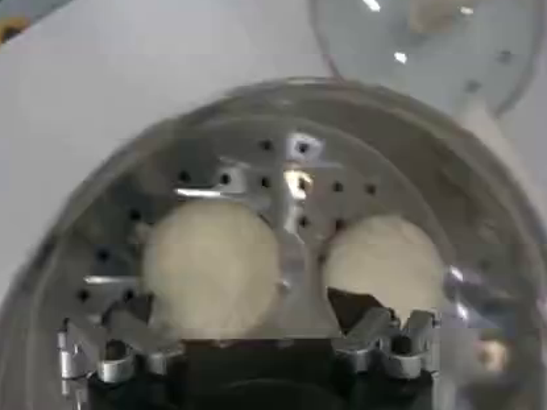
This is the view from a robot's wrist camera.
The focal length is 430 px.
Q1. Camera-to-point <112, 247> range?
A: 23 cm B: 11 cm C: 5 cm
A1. A

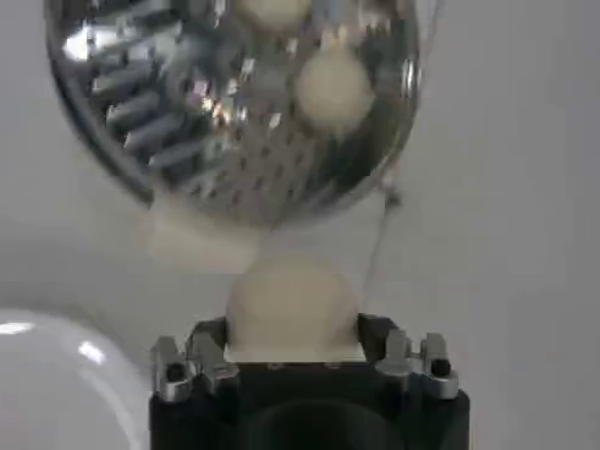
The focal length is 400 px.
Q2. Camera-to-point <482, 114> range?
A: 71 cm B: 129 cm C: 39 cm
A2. A

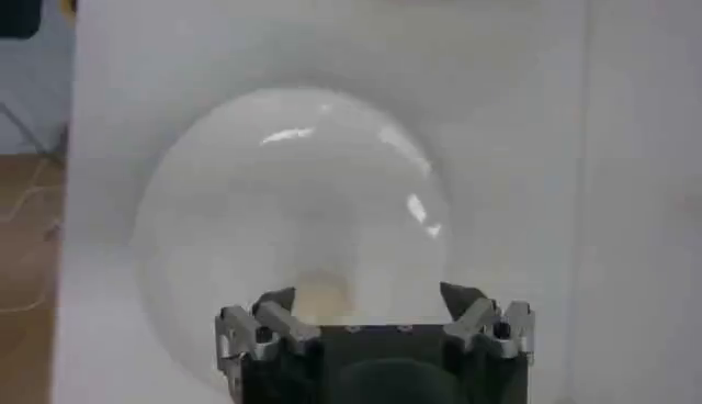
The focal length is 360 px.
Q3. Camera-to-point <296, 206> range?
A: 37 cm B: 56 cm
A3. A

